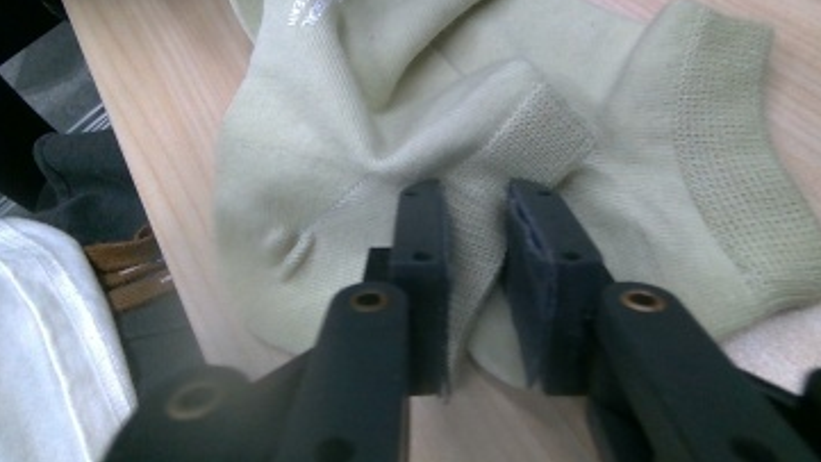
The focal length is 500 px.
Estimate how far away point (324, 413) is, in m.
0.048
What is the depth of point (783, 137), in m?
0.107
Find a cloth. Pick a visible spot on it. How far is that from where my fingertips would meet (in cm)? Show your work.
Where the fingertips would meet: at (470, 218), depth ≈ 11.2 cm
Cloth: at (440, 69), depth ≈ 13.9 cm
Forward = object depth - fingertip depth = 13.9 - 11.2 = 2.7 cm
Right of the fingertips ≈ -0.6 cm
Down from the fingertips ≈ -4.0 cm
Straight-line distance = sqrt(forward^2 + right^2 + down^2) = sqrt(2.7^2 + (-0.6)^2 + (-4.0)^2) = 4.9 cm
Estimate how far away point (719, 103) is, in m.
0.113
